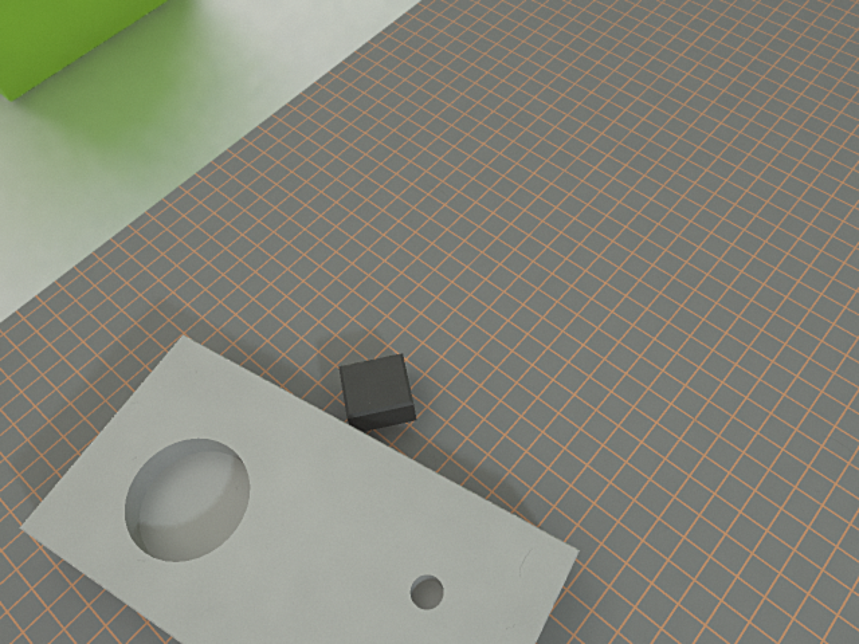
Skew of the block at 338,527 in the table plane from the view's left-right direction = 30 deg
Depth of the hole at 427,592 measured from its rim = 0.3 inches
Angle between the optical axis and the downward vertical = 31 deg
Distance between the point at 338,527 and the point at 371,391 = 2.1 inches
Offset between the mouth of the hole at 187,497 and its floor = 0.5 inches
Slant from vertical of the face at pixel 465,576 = 90 deg
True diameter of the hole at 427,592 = 0.4 inches
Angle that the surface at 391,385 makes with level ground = 0 deg
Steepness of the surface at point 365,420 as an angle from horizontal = 88 deg
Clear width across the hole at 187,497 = 1.6 inches
